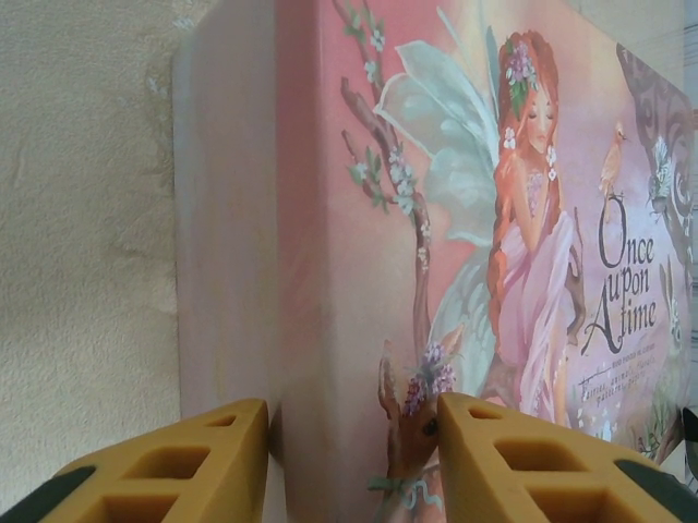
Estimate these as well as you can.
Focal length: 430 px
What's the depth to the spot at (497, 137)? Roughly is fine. The spot at (497, 137) sits about 10 centimeters away.
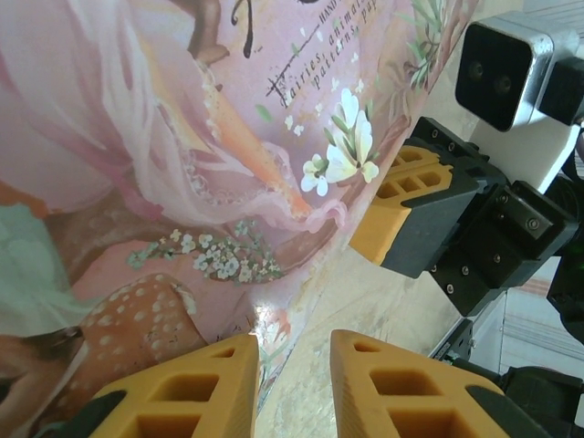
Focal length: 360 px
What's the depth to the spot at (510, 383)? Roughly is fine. The spot at (510, 383) sits about 38 centimeters away.
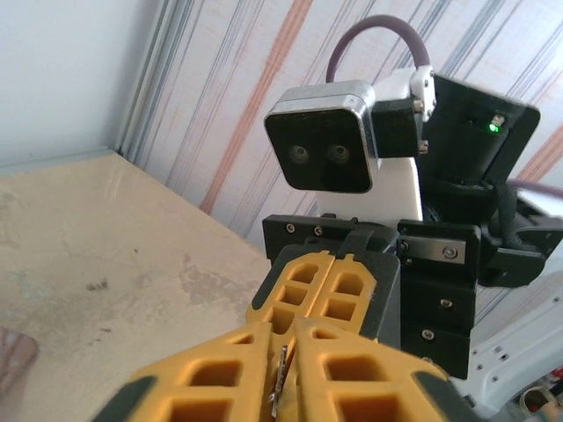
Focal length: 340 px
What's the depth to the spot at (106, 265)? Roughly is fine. The spot at (106, 265) sits about 51 centimeters away.
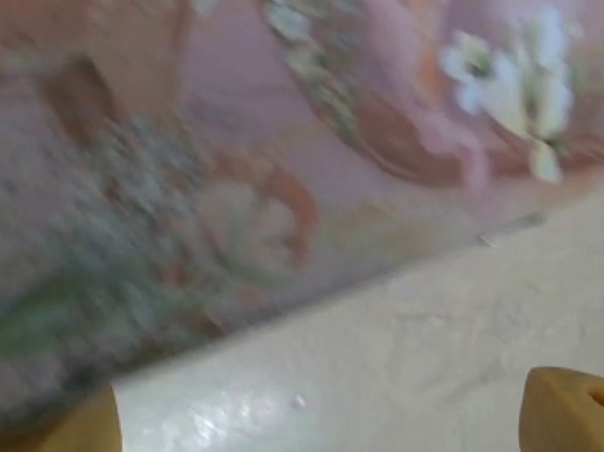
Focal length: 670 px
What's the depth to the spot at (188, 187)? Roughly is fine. The spot at (188, 187) sits about 8 centimeters away.
